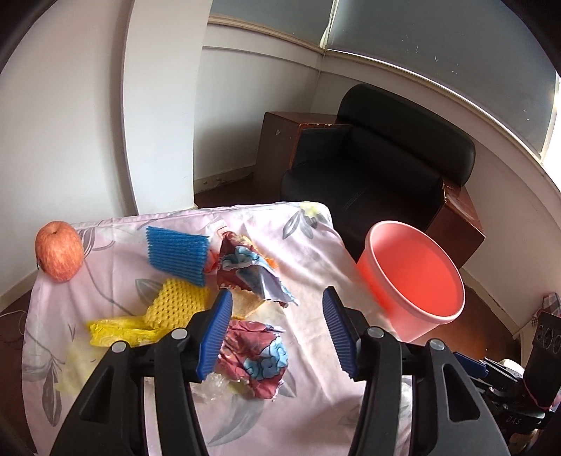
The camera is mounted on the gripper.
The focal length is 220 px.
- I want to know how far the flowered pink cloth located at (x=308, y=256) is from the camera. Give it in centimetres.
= 31.7
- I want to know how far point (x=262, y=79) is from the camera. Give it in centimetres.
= 97.6
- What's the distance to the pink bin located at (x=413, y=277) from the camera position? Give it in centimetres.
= 40.0
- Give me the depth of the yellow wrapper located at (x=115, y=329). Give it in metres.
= 0.150
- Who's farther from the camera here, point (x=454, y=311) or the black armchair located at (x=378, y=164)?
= black armchair located at (x=378, y=164)
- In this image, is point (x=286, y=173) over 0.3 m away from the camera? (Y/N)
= Y
